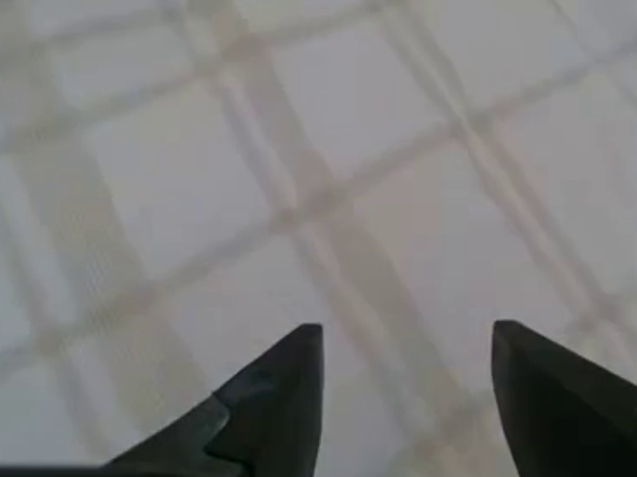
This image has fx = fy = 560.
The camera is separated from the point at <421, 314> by 17.1 cm.
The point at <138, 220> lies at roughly 16.8 cm from the camera.
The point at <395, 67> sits 20.6 cm from the camera.
